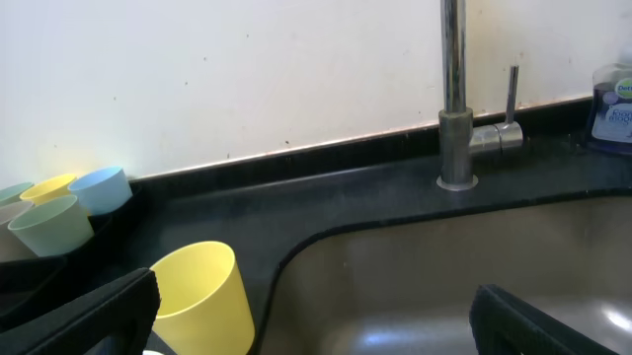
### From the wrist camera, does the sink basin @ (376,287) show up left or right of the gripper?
Right

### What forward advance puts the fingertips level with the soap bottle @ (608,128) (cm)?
Approx. 28.2 cm

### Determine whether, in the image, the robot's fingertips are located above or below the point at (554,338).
Above

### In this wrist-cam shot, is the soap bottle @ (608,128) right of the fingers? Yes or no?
Yes

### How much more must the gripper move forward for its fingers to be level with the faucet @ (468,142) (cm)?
Approx. 25.4 cm

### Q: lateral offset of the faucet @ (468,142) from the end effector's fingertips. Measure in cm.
14.7 cm right

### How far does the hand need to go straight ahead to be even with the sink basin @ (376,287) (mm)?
Approx. 147 mm

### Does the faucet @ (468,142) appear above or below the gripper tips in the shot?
Above

